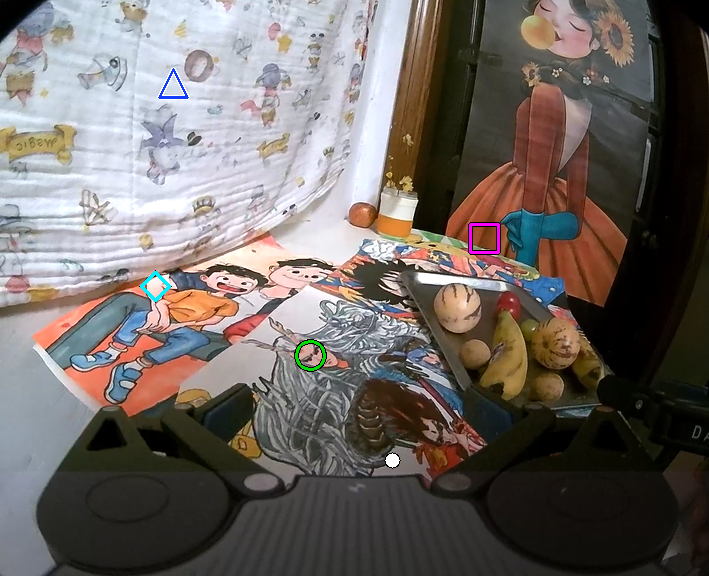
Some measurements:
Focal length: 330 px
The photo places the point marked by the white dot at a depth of 159 mm.
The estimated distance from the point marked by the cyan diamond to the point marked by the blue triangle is 205 mm.
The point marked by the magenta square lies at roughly 951 mm from the camera.
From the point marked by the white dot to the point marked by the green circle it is 122 mm.
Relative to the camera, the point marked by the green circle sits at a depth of 260 mm.
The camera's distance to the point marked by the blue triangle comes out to 210 mm.
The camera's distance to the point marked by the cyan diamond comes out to 296 mm.
